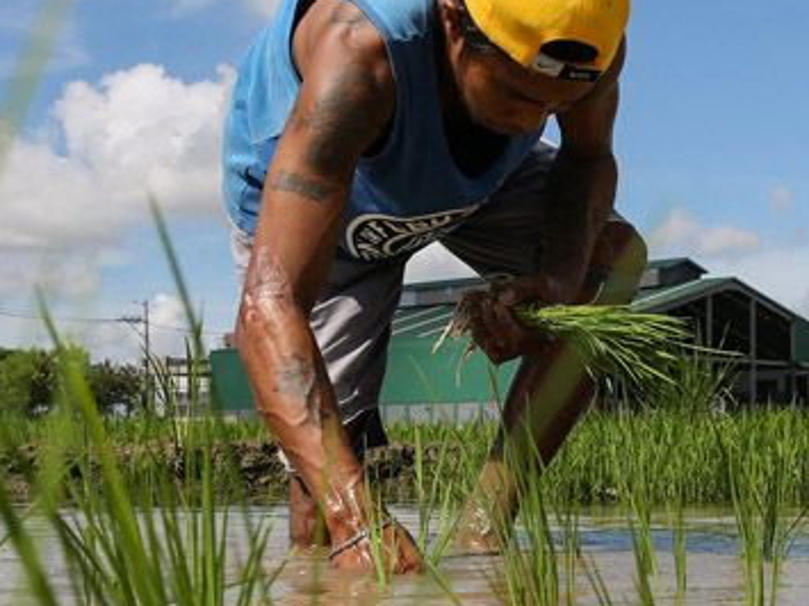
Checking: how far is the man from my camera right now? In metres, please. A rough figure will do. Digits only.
2.6
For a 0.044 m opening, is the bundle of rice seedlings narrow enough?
No
